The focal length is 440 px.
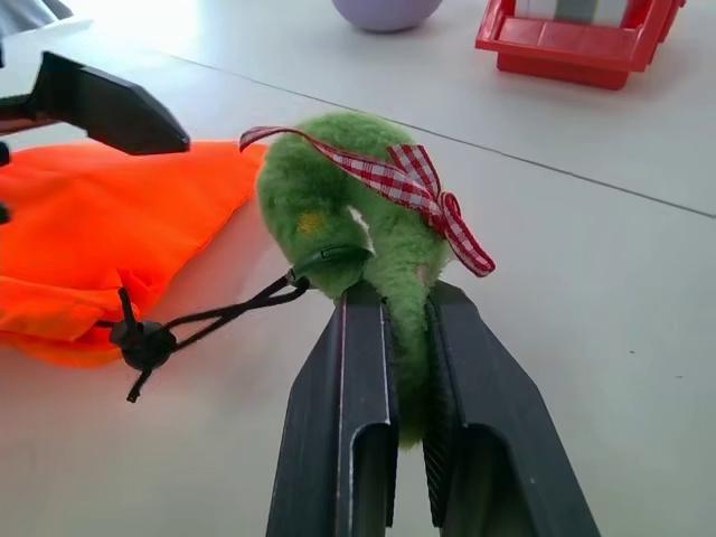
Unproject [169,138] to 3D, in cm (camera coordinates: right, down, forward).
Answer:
(-7.6, -5.4, 18.3)

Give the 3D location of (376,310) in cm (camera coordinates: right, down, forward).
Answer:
(0.4, 0.8, 7.9)

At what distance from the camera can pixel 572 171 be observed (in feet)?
0.856

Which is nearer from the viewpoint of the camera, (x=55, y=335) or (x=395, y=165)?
(x=395, y=165)

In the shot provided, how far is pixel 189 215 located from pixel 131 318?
0.310 ft

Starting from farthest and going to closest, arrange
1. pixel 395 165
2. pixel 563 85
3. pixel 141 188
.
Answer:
pixel 563 85 > pixel 141 188 > pixel 395 165

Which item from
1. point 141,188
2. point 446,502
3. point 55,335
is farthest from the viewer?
point 141,188

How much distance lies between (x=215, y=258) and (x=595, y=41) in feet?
1.009

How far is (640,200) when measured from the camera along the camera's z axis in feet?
0.775

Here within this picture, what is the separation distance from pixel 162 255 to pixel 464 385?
0.599 feet

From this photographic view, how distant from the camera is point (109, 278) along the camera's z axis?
19.4 centimetres

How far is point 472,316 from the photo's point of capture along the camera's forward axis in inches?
3.03

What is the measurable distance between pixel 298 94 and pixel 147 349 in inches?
11.32

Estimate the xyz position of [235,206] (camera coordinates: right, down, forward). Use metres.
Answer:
(-0.065, -0.034, 0.247)

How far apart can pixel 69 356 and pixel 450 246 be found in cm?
16.8

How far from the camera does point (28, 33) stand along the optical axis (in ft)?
1.923

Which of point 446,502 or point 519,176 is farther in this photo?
point 519,176

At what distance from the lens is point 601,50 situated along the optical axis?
31.7cm

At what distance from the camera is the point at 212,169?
249 millimetres

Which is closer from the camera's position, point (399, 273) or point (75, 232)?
point (399, 273)

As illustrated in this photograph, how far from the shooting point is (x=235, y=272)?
225mm

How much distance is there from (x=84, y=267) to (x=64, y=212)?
0.034 meters

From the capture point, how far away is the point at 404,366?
0.074 metres
